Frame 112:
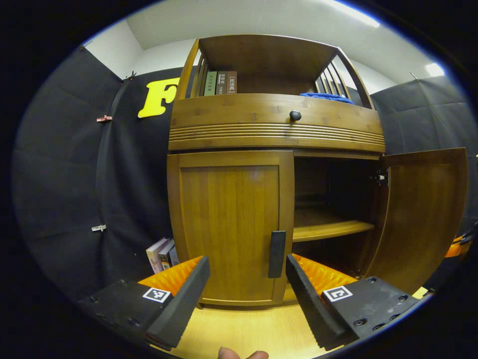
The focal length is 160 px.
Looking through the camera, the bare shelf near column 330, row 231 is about 36.2 centimetres away.
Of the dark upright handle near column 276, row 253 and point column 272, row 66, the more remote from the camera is point column 272, row 66.
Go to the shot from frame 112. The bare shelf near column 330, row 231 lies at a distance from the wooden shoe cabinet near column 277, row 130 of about 32.8 centimetres.
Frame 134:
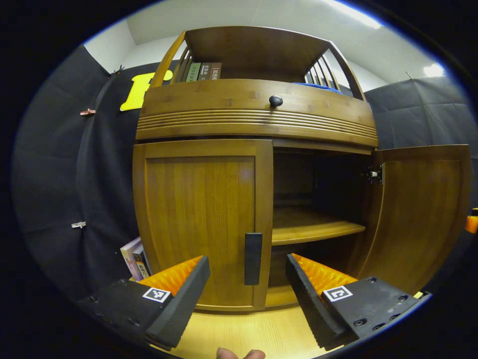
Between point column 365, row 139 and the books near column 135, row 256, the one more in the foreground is point column 365, row 139.
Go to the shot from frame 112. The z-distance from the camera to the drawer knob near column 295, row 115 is 29.8 centimetres.
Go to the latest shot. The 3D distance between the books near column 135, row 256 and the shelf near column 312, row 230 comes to 55.9 centimetres.
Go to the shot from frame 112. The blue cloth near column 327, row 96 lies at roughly 38.5 centimetres from the camera.
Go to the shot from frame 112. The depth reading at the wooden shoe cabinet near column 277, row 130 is 32.3 centimetres.
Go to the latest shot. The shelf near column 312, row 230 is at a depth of 35.2 centimetres.
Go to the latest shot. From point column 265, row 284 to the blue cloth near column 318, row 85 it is 62.8 centimetres.
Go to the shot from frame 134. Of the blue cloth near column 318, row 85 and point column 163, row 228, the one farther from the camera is the blue cloth near column 318, row 85.
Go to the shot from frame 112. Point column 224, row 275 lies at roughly 34.4 centimetres from the camera.
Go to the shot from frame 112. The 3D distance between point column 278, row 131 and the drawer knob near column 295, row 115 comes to 5.5 centimetres.
